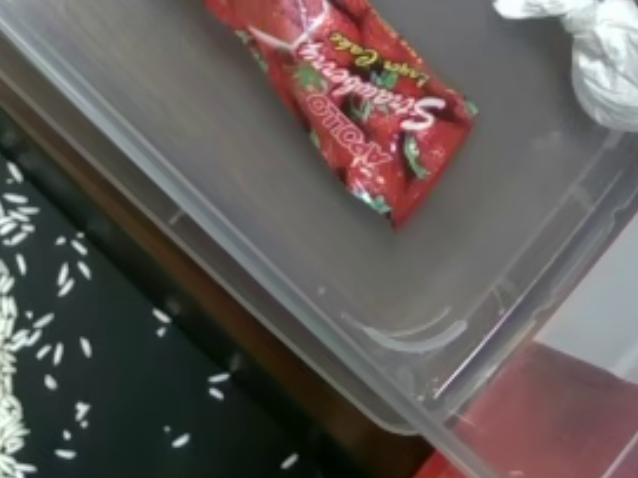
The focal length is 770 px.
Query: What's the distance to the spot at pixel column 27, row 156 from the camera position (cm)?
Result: 23.3 cm
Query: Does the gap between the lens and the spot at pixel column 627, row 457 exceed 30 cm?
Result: No
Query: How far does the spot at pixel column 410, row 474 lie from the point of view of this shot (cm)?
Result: 28.1 cm
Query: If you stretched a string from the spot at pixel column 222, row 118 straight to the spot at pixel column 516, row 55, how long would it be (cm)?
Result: 11.4 cm
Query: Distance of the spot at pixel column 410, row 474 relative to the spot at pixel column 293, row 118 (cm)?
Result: 13.4 cm
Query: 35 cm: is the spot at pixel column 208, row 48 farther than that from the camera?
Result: No
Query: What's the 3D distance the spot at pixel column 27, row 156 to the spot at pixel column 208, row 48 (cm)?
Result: 6.7 cm
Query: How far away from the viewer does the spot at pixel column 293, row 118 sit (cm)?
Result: 26.0 cm
